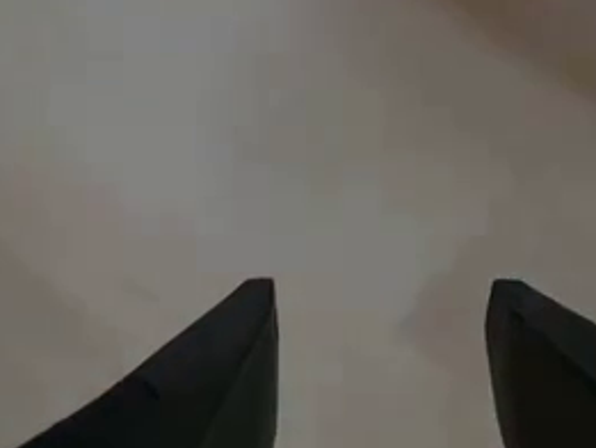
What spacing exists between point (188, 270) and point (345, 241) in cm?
4.2

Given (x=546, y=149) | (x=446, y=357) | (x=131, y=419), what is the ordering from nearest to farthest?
1. (x=131, y=419)
2. (x=546, y=149)
3. (x=446, y=357)

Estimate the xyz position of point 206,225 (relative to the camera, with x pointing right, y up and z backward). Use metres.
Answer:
(-0.023, 0.000, -0.185)

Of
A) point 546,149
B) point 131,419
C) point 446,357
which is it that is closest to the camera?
point 131,419

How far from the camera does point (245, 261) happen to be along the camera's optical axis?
186 millimetres

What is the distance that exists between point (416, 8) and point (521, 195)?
48 mm

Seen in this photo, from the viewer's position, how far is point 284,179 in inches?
6.97

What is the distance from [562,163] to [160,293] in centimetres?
10.4

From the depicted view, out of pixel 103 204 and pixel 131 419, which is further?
pixel 103 204

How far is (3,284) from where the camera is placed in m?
0.20

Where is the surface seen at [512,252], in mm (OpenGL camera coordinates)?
(50, -6, -172)

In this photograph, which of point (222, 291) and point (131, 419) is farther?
point (222, 291)

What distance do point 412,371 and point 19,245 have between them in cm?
10.8

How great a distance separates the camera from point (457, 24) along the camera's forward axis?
6.19 inches

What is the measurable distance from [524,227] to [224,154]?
0.07 metres

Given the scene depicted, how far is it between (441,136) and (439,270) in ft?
0.11

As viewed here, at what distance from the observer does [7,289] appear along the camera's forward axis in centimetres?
20.4

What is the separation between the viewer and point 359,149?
0.561 ft

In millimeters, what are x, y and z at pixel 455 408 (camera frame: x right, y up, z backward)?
(40, -46, -188)

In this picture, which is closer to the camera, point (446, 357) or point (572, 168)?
point (572, 168)

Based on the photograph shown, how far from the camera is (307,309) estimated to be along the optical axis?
7.38 inches

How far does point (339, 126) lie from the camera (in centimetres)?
17.0

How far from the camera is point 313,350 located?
0.627ft
